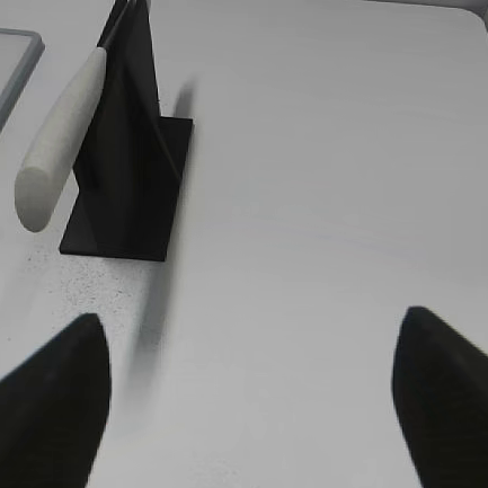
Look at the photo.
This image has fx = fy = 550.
How far does the TCP still need to travel forward to reach the level of the handle at (63, 142) (inches)? Digits only.

7

what's the in-plane offset to the handle at (63, 142) from the tool tip's line
In inches, please. Digits only. Count right and up as positive.

-4, +0

